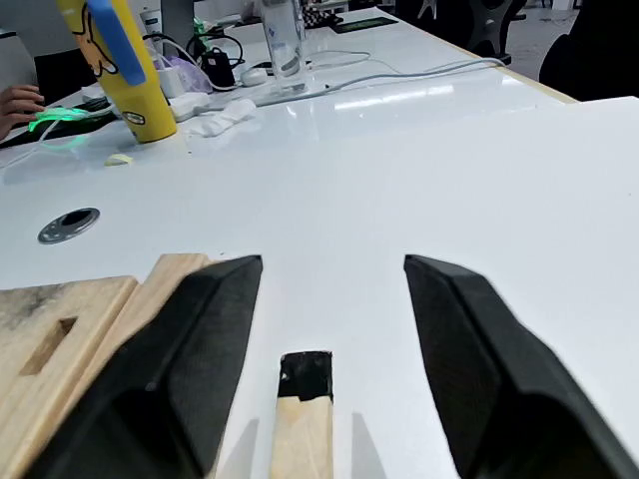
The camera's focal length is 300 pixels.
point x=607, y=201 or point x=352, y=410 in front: point x=352, y=410
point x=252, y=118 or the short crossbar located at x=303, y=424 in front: short crossbar located at x=303, y=424
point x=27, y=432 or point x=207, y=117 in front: point x=27, y=432
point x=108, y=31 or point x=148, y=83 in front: point x=108, y=31
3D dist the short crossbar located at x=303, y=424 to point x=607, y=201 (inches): 10.2
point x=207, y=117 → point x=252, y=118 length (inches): 4.3
